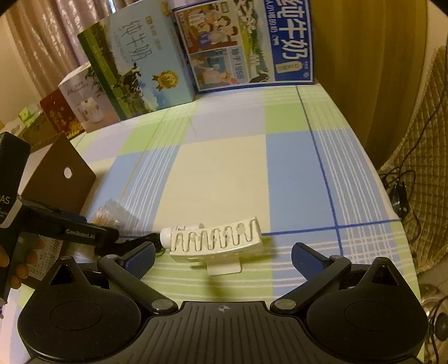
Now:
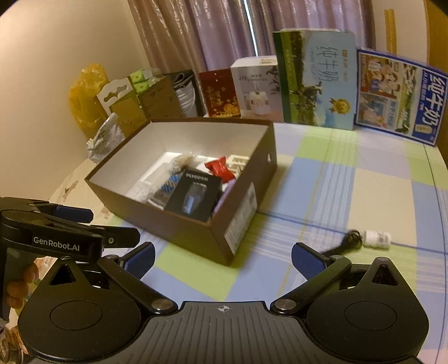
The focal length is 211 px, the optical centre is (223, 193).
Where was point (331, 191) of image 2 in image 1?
[141, 186]
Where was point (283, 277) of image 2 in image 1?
hidden
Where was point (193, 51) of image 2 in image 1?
hidden
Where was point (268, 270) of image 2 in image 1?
hidden
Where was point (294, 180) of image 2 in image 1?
[108, 185]
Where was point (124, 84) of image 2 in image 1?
[17, 124]
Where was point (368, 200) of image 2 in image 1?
[188, 181]
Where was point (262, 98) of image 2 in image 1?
[92, 104]
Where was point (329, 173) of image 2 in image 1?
[146, 163]
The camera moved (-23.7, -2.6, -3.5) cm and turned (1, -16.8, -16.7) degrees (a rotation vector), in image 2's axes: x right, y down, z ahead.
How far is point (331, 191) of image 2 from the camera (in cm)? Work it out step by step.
Same point in image 1: (141, 186)
Lens distortion: too large to triangulate
Depth by eye ≈ 37.4 cm
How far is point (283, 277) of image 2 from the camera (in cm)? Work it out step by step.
Same point in image 1: hidden, so can't triangulate
Depth by eye ≈ 28.8 cm
